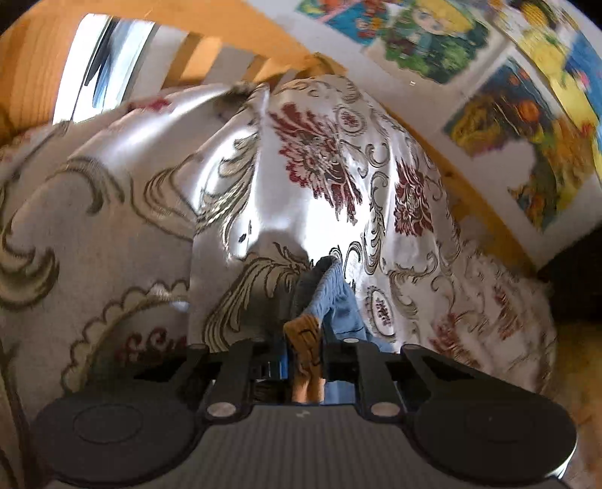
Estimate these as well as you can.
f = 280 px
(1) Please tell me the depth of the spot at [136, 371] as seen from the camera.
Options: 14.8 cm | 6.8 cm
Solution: 6.8 cm
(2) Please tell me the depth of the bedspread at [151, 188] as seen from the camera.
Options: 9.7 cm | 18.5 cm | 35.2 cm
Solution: 9.7 cm
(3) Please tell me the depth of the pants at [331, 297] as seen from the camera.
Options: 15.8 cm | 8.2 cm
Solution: 15.8 cm
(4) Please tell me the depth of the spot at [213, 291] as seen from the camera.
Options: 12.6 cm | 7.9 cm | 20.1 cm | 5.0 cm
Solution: 12.6 cm
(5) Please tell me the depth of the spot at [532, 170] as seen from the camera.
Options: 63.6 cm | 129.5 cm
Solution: 63.6 cm
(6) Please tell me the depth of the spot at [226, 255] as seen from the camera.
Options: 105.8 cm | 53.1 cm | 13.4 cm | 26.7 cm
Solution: 13.4 cm
